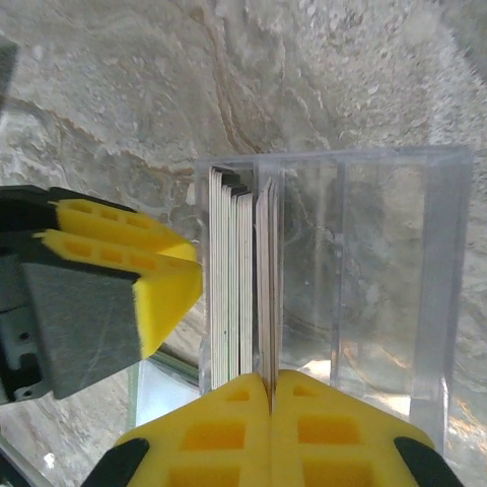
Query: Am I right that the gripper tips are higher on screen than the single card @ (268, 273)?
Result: Nope.
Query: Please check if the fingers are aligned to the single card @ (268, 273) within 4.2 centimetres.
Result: Yep.
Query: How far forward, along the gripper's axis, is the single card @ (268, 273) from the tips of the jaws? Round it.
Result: 1 centimetre.
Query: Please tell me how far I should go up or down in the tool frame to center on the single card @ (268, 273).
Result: It's 2.6 centimetres up in the gripper's frame.
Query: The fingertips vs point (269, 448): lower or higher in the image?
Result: The fingertips are higher in the image.
